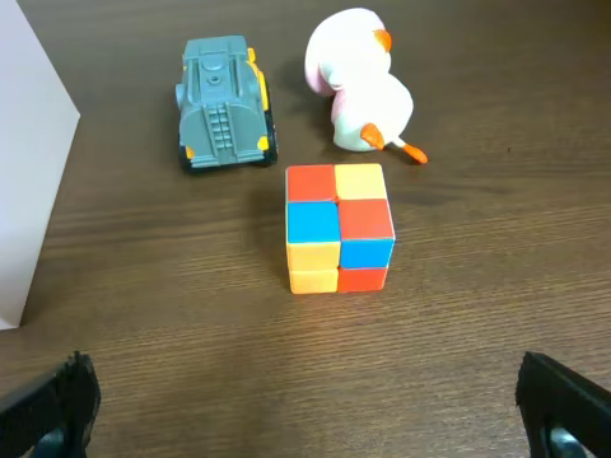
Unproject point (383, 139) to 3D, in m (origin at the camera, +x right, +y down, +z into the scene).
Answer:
(0.051, -0.058, 0.269)

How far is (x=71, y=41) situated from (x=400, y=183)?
0.355 metres

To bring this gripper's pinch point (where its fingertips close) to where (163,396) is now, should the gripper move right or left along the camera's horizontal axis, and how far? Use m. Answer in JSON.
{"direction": "left", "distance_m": 0.066}

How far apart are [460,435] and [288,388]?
0.263ft

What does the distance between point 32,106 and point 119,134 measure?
0.068m

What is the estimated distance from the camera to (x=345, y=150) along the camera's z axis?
0.975ft

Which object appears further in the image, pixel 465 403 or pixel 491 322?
pixel 491 322

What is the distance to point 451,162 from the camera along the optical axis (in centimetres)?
29.0

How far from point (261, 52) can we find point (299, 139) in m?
0.127

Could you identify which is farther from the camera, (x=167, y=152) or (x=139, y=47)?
(x=139, y=47)

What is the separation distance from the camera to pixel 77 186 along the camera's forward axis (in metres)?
0.280

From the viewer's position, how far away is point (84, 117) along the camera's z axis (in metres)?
0.325

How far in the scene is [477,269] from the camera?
0.237 m

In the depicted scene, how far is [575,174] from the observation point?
0.919 ft

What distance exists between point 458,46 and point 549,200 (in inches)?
7.45

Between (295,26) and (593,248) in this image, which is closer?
(593,248)

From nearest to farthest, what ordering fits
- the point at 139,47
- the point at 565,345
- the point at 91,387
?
the point at 91,387
the point at 565,345
the point at 139,47

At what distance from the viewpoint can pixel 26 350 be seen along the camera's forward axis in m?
0.210

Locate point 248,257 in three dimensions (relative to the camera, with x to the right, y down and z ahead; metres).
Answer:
(-0.034, 0.017, 0.243)

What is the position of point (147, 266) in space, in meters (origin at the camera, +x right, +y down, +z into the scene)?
(-0.093, 0.022, 0.241)

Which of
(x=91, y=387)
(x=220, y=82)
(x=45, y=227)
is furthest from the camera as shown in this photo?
(x=45, y=227)

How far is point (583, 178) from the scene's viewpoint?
0.914 feet

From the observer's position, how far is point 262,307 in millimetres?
224

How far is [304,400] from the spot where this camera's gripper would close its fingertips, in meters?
0.110

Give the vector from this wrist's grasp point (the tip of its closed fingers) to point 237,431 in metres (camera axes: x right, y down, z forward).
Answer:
(-0.029, 0.058, 0.092)

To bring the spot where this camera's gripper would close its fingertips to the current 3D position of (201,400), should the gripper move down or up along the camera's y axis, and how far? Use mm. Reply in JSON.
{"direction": "down", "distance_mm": 47}

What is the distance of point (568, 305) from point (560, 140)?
13.9cm
